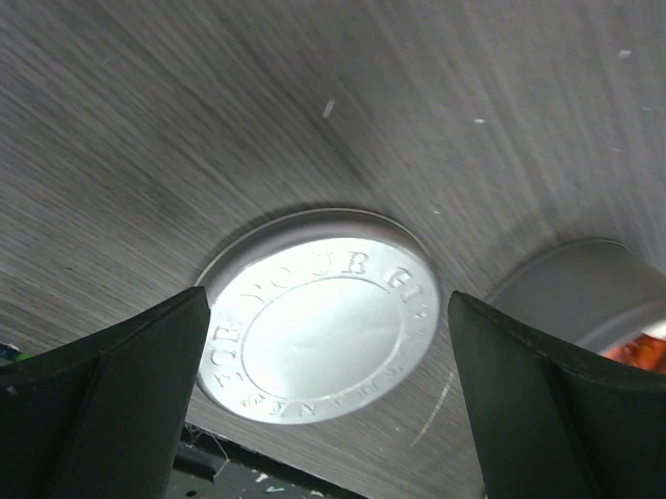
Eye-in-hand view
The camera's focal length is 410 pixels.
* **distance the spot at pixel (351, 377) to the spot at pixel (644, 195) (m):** 0.200
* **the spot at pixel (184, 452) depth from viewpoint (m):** 0.241
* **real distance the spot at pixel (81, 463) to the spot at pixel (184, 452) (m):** 0.190
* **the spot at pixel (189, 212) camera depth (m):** 0.165
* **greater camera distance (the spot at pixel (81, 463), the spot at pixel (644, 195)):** spot at pixel (644, 195)
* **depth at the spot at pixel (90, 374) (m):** 0.076
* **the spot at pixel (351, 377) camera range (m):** 0.225
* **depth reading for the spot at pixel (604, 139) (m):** 0.205
